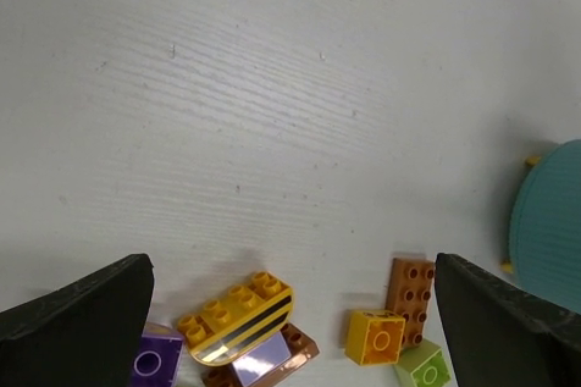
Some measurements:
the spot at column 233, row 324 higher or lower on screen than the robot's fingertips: Lower.
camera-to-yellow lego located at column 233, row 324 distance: 0.248 meters.
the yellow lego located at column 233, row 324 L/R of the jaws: Left.
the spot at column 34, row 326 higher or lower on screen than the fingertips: Lower.
